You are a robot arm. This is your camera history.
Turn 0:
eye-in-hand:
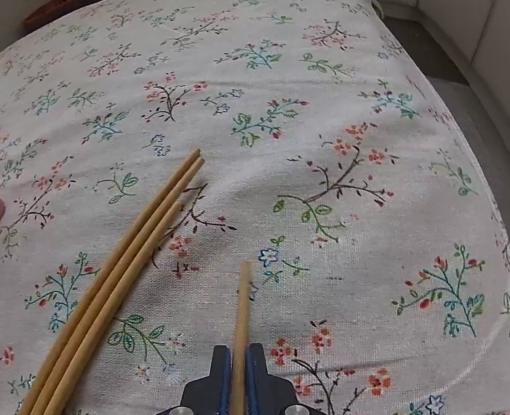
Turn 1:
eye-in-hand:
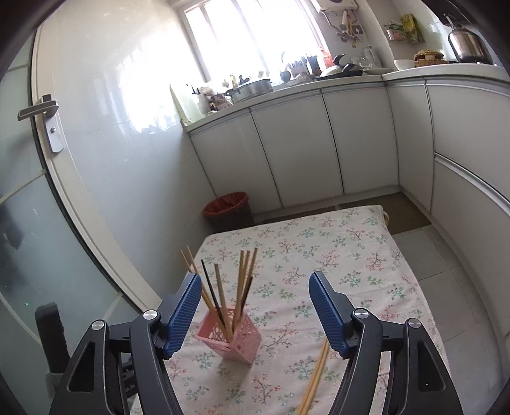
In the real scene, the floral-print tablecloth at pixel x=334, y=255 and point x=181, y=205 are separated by 0.731 metres, point to point.
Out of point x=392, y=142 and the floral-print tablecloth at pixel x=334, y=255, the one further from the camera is point x=392, y=142.
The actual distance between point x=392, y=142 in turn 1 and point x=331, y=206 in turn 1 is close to 0.575 metres.
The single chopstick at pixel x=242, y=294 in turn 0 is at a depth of 0.129 metres.
